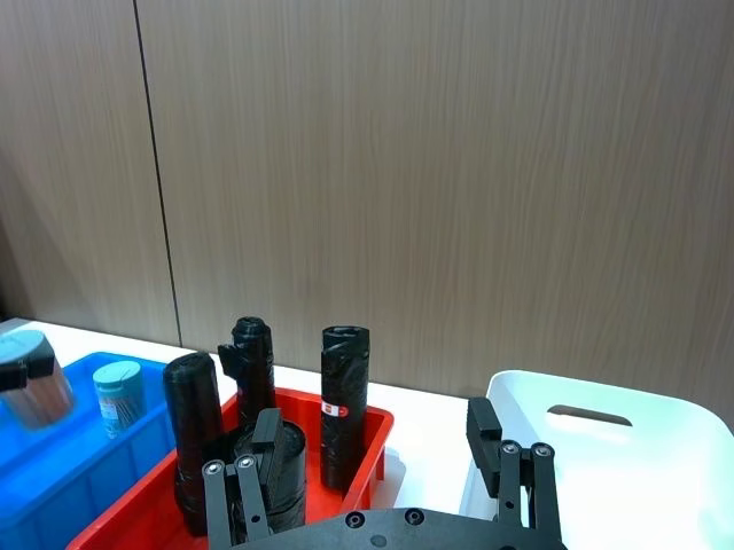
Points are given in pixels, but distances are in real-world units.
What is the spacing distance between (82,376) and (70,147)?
0.367m

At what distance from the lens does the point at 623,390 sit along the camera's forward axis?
16.54 inches

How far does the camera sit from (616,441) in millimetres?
435

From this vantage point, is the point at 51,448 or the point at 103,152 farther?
the point at 103,152

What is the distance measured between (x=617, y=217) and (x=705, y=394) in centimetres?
23.5

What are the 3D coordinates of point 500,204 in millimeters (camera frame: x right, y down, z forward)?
(159, -83, 527)

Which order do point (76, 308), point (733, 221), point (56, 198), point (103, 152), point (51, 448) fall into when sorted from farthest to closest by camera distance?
1. point (76, 308)
2. point (56, 198)
3. point (103, 152)
4. point (51, 448)
5. point (733, 221)

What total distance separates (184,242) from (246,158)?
0.564 feet

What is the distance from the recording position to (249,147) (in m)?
0.606

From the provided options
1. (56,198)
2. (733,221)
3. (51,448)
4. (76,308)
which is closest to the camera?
(733,221)

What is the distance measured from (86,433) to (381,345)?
0.378 m

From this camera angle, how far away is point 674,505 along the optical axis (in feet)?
1.351

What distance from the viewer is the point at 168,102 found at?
62.2cm

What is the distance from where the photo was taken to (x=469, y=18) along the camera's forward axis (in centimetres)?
48.0

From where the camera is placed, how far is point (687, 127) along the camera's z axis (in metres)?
0.447

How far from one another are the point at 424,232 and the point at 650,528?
37.6 cm

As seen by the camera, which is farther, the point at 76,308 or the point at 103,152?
the point at 76,308

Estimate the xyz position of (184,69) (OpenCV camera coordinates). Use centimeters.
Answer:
(-24.2, -27.7, 60.0)

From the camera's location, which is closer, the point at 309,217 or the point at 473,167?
the point at 473,167

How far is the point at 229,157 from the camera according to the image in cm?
61.9

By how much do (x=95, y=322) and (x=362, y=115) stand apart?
60.0 centimetres

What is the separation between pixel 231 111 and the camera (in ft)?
1.964

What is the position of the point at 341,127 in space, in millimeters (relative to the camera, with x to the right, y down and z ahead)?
(-29, -184, 559)
